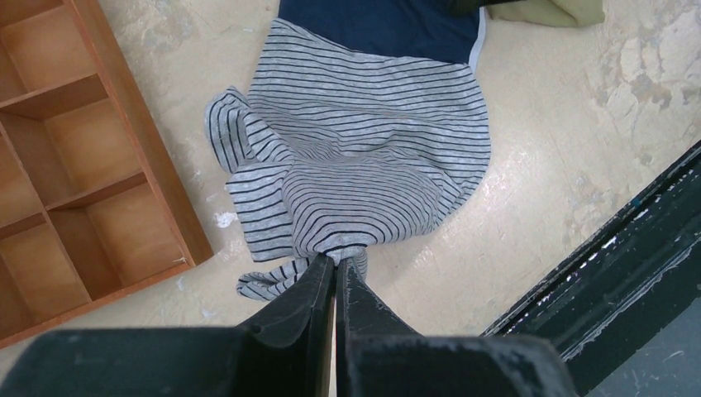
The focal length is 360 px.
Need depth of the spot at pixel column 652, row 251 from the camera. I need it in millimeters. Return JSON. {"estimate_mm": 375}
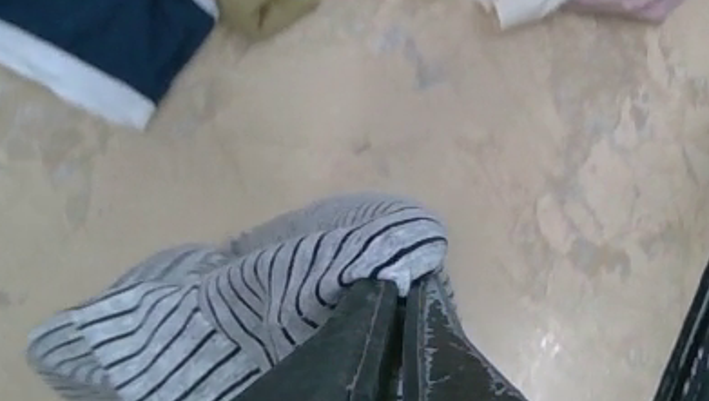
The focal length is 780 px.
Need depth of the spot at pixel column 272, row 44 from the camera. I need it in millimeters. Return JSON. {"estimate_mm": 539}
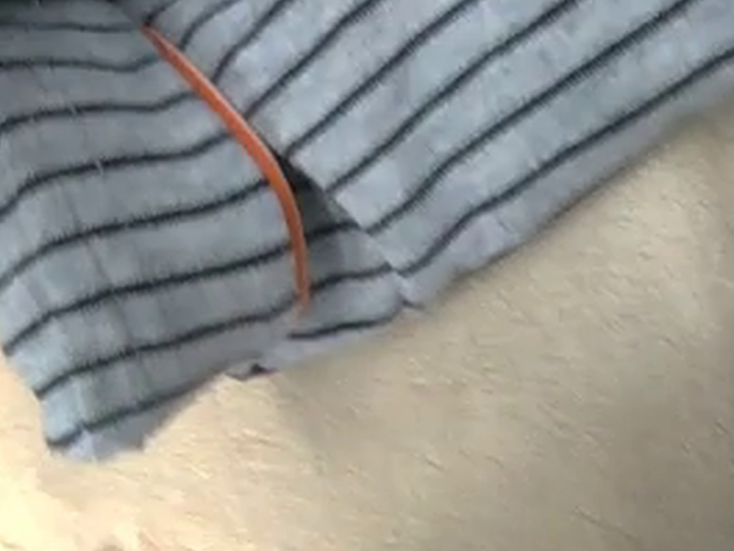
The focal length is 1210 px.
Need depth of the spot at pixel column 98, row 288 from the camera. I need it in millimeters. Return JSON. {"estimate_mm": 129}
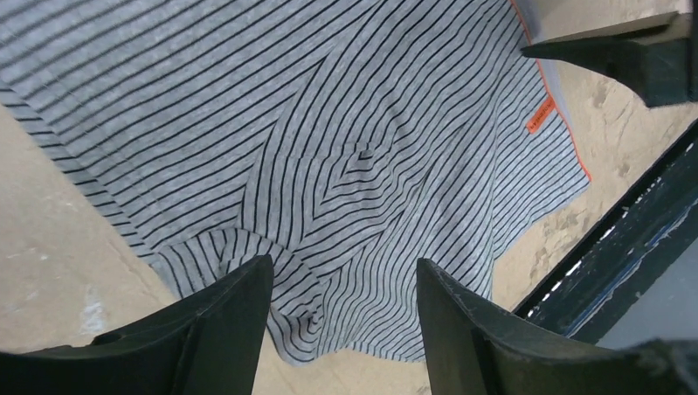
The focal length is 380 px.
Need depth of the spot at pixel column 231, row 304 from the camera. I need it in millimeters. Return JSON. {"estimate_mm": 100}
